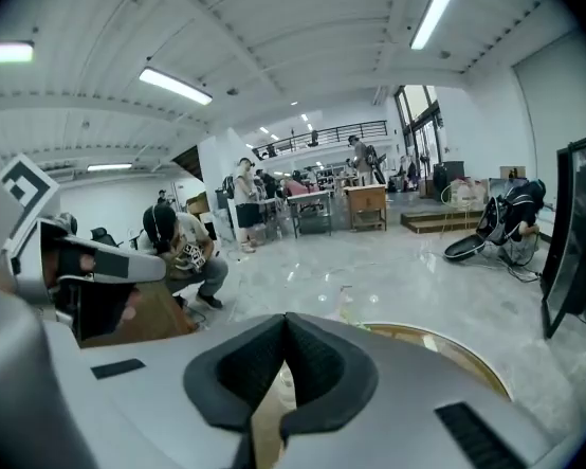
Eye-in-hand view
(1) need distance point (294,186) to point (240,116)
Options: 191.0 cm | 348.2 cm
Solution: 191.0 cm
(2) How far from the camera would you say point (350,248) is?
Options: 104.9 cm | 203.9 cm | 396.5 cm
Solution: 203.9 cm
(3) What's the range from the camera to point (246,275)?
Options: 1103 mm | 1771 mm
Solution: 1771 mm
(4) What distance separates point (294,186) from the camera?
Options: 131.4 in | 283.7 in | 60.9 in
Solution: 131.4 in
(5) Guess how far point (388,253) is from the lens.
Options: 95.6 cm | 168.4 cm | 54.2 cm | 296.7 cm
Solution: 168.4 cm
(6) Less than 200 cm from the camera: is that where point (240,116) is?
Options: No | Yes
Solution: No
